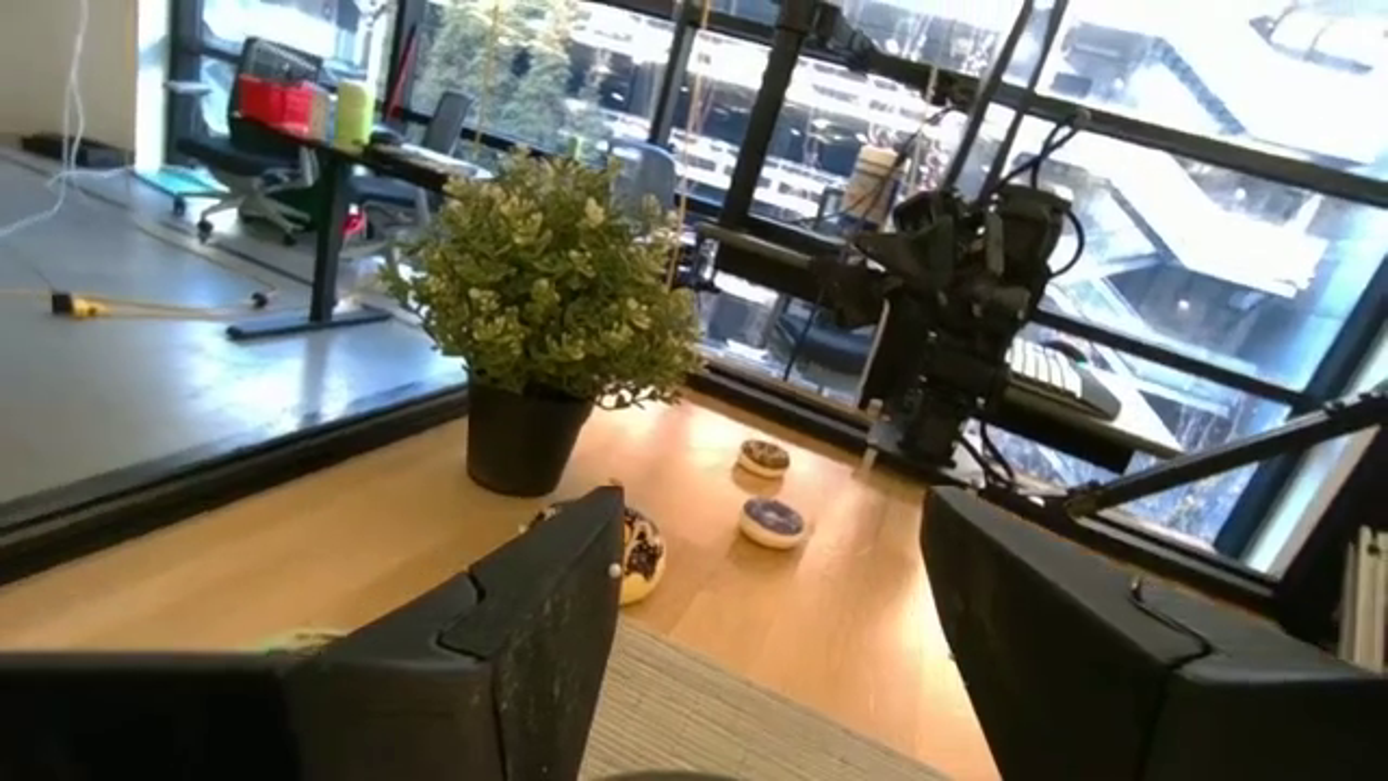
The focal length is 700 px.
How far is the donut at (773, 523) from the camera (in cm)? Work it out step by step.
Actual size ≈ 4.8 cm
Edge pixels: (742, 509), (802, 539)
Size in pixels = √((802 − 742)² + (539 − 509)²) = 67 px
Depth = focal length × actual size / size in pixels = 700 × 4.8 / 67 = 50.1 cm
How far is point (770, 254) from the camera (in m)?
1.094
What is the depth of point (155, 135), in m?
3.314
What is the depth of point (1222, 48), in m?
2.667
